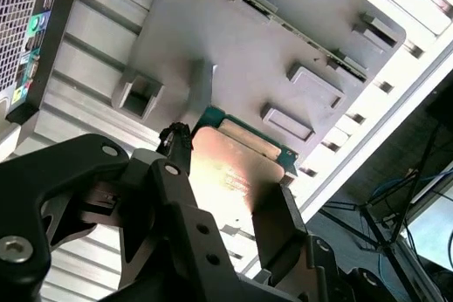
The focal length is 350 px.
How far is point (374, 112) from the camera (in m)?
0.366
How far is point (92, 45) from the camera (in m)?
0.335
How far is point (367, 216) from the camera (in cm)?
128.6
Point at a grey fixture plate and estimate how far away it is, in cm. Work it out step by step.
Position in the image: (194, 25)
Endpoints: (140, 35), (367, 84)
Size in the image = √((367 - 140)² + (84 - 35)²) = 232 px
Real size ≈ 21.7 cm
Distance from the camera = focal length × real size / size in the image = 350 × 21.7 / 232 = 32.7 cm
